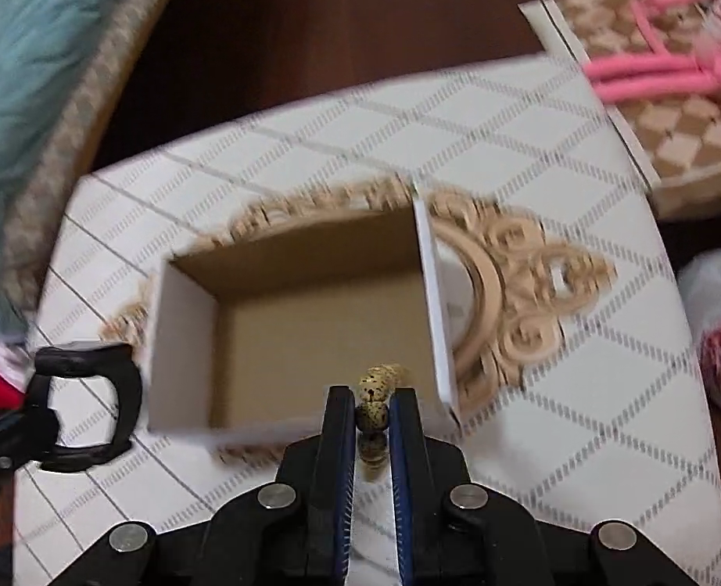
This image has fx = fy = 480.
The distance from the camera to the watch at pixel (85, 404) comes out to 37.0cm.
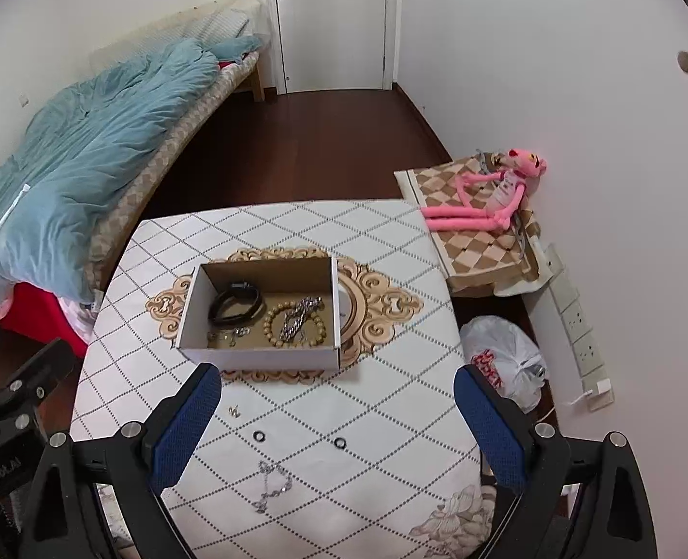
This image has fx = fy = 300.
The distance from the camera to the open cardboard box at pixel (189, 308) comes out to 32.0cm.
